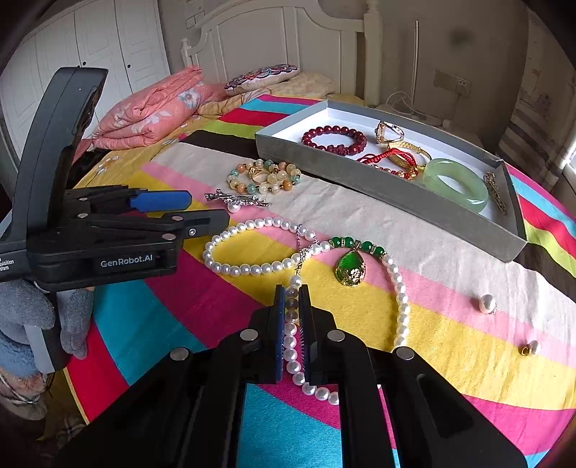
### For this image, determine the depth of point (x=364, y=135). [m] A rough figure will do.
Around 0.24 m.

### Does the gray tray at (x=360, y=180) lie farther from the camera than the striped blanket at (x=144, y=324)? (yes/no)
Yes

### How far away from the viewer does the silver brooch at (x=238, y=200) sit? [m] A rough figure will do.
Depth: 0.18 m.

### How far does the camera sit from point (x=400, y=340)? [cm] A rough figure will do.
It's 11 cm away.

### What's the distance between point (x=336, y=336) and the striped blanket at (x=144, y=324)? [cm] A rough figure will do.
That's roughly 13 cm.

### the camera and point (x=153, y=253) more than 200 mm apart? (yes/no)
No

